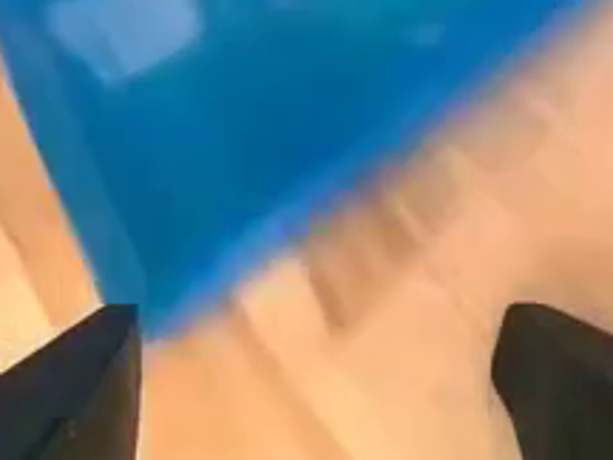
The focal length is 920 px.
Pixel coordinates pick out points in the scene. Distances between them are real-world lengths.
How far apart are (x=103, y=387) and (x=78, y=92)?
8.0cm

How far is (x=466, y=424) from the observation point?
11.3 cm

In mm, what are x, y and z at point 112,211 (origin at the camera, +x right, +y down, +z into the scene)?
(-32, -3, 150)

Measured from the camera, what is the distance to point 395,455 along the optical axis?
0.121 m

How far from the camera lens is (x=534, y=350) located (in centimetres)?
10.1

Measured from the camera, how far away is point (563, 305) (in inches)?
4.07

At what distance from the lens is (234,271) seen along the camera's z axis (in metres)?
0.134

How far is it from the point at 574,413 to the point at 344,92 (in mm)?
49

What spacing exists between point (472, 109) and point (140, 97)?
58 millimetres

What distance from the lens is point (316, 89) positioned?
4.77 inches

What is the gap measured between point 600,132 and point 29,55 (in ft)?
0.334

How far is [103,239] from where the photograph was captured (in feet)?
0.499

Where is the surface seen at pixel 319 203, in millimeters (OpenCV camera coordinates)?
(1, -4, 123)

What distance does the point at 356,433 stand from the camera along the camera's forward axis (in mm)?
124

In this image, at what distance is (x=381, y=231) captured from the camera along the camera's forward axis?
11.8 centimetres

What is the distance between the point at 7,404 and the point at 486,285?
5.7cm

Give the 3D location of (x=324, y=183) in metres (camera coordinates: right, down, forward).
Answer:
(0.002, -0.006, 0.122)
